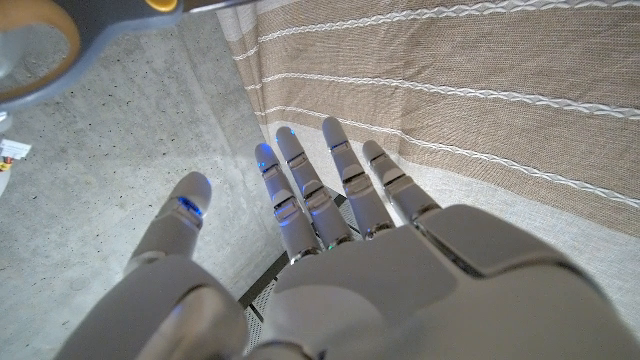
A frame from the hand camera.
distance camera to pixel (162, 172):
32.2 inches.
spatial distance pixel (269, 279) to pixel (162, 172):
37.0 inches.
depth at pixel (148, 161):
30.5 inches.
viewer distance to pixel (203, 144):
34.9 inches.
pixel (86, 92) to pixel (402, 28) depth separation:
8.0 inches.
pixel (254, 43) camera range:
28.5 inches.
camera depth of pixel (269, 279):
58.2 inches.
